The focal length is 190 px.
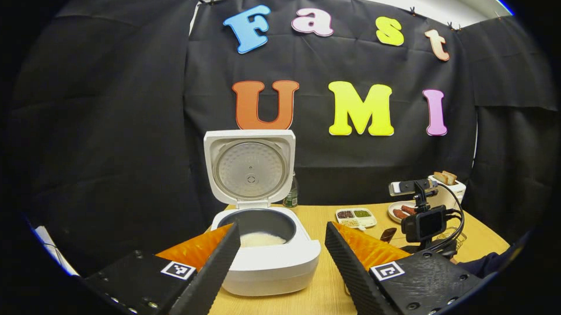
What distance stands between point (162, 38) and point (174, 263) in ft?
3.089

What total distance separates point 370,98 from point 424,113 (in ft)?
1.037

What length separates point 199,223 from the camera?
0.845 m

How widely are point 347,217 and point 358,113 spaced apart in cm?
50.6

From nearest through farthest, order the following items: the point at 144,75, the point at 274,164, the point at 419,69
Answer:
the point at 274,164, the point at 144,75, the point at 419,69

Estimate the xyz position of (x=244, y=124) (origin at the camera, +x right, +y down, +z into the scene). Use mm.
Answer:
(-160, -162, 803)

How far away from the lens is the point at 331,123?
77.8cm

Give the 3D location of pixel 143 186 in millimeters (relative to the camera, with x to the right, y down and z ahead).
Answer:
(-543, 142, 583)

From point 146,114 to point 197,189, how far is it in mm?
476

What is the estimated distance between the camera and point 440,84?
2.097 ft

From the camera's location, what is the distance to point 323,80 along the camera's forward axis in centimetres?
74.4

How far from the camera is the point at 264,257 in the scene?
275 mm

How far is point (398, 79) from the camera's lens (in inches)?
27.65

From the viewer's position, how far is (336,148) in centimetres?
79.6

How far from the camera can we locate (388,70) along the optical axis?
698 mm

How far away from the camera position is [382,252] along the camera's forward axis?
85 millimetres

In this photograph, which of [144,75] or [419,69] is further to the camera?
[419,69]

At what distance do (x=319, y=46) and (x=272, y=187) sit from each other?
0.734 m

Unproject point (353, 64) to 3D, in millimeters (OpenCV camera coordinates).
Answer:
(334, -484, 715)

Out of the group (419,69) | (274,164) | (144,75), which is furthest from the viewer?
(419,69)

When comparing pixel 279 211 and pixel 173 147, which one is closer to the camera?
pixel 279 211

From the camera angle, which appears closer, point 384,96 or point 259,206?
point 259,206

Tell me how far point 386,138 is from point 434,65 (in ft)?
1.923
